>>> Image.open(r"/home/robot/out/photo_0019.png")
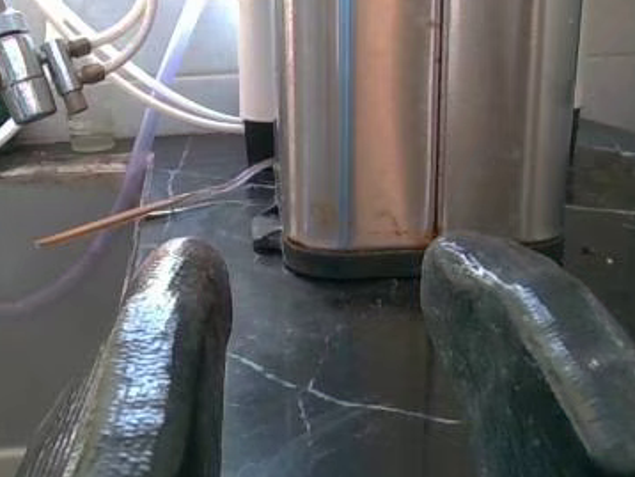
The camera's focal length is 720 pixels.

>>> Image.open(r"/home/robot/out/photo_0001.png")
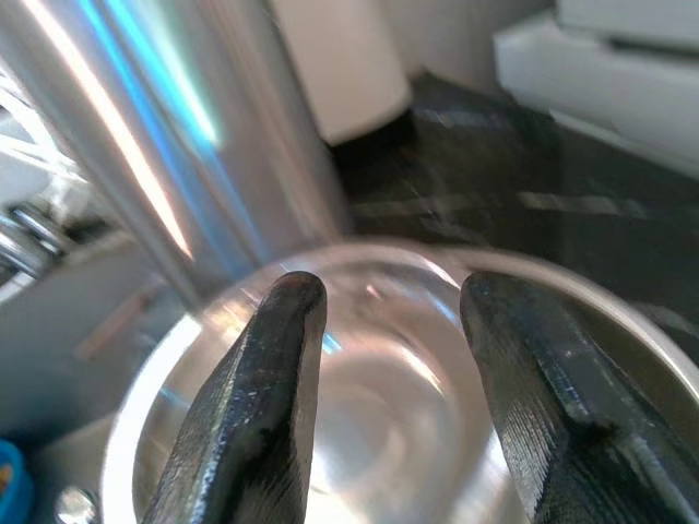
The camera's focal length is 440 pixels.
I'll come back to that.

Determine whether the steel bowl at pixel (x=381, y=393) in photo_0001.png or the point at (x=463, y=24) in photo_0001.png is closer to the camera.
The steel bowl at pixel (x=381, y=393) in photo_0001.png
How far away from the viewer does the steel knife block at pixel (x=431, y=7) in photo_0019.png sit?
About 25.1 centimeters
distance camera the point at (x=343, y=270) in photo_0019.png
About 28.4 centimeters
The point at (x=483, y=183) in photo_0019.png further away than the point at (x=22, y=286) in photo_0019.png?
No
